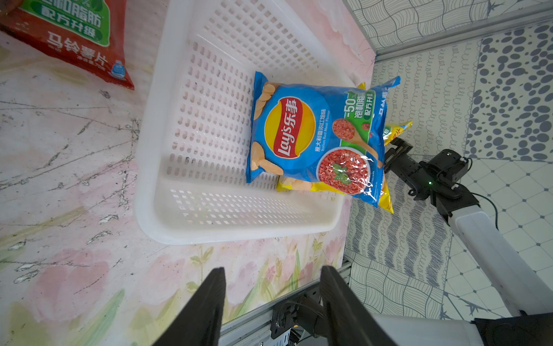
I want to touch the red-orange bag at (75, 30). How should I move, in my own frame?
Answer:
Head 15.6 cm to the left, 11.0 cm up and 12.0 cm forward.
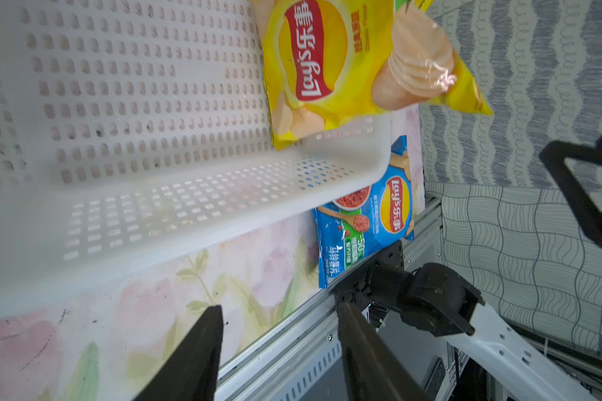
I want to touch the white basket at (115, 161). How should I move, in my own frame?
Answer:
Head 14.5 cm to the left, 1.2 cm up and 13.2 cm forward.
